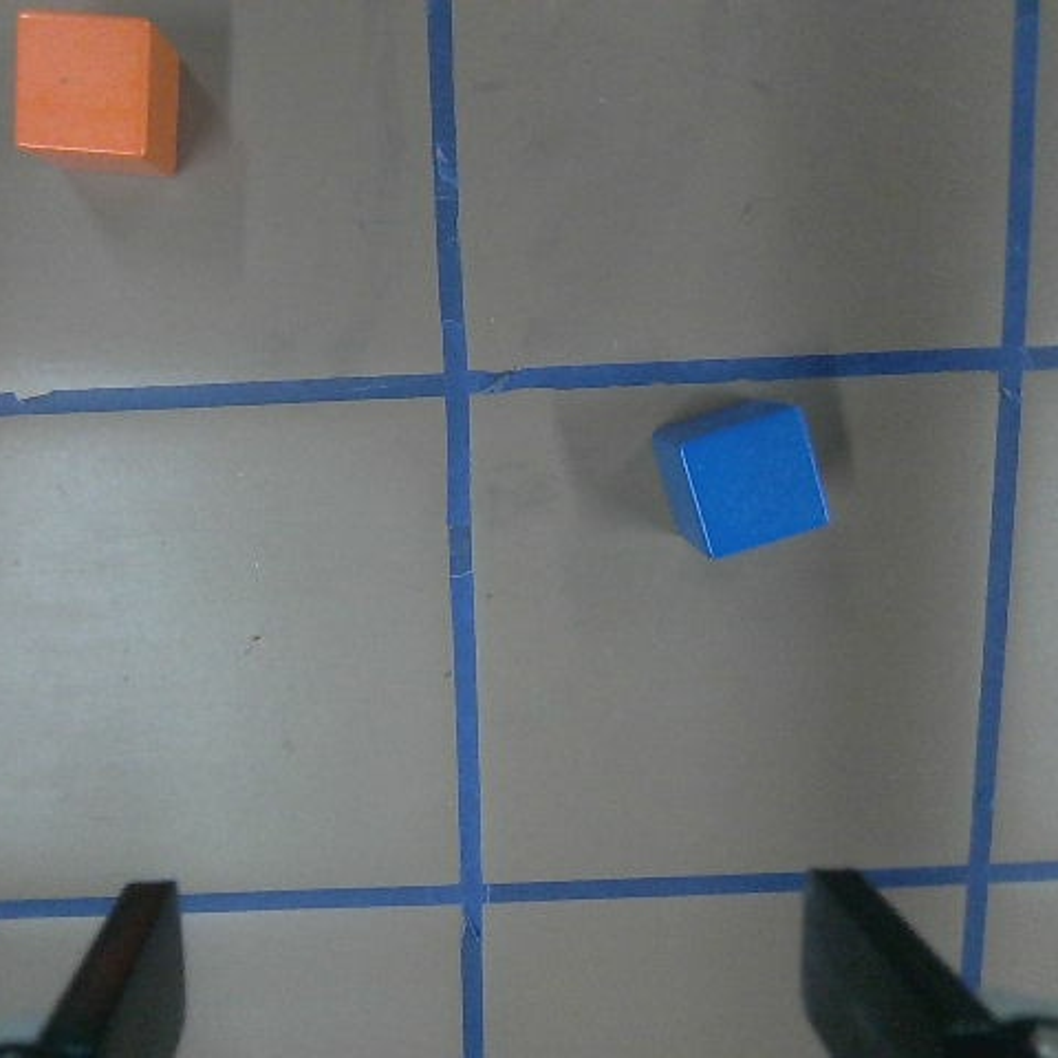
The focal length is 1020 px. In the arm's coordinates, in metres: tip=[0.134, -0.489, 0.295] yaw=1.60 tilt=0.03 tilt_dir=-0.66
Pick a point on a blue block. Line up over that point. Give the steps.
Blue block: at (741, 474)
Going straight down, the gripper lands at: (452, 581)
Error right in the picture ≈ 0.112 m
Error up in the picture ≈ 0.050 m
Picture right, in the arm's axes = (cos(yaw), sin(yaw)) = (cos(1.60), sin(1.60)) = (-0.029, 1.000)
Picture up, in the arm's axes = (-sin(yaw), cos(yaw)) = (-1.000, -0.029)
Move = error right · picture right + error up · picture up = 0.112 · (-0.029, 1.000) + 0.050 · (-1.000, -0.029) = (-0.053, 0.111) m
Goal = tip + move = (0.134, -0.489) + (-0.053, 0.111) = (0.081, -0.378) m
Distance to move = √((-0.053)² + 0.111²) = 0.123 m
Lined up before the move (within 0.02 m)? 0.123 ≥ 0.02, so no
